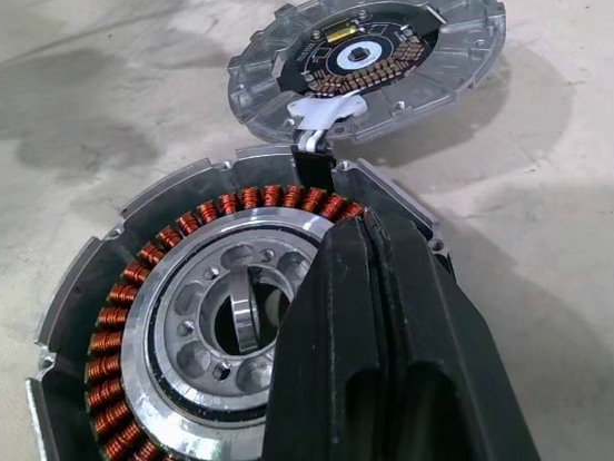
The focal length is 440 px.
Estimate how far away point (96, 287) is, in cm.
11.5
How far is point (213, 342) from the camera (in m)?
0.10
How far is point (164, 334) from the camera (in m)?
0.10
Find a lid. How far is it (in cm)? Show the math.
Pixel: (386, 49)
Endpoints: (234, 113), (496, 0)
Size in the image = √((496 - 234)² + (113 - 0)²) = 285 px
True size ≈ 9.1 cm
Distance from the camera = focal length · true size / size in the image = 440 · 9.1 / 285 = 14.0 cm
